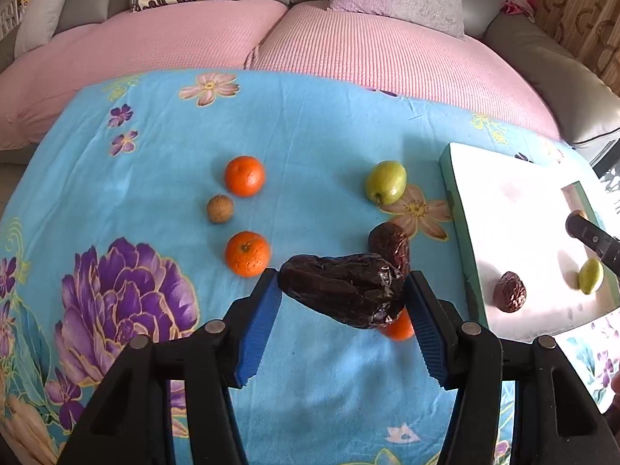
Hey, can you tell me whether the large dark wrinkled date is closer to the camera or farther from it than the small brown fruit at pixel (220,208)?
closer
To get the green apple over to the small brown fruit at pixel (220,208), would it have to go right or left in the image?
left
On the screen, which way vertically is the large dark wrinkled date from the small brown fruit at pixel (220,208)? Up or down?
down
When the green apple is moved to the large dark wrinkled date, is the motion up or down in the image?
down
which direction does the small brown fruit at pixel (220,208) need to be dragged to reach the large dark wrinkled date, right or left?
right
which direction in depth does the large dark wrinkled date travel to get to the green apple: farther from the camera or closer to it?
farther
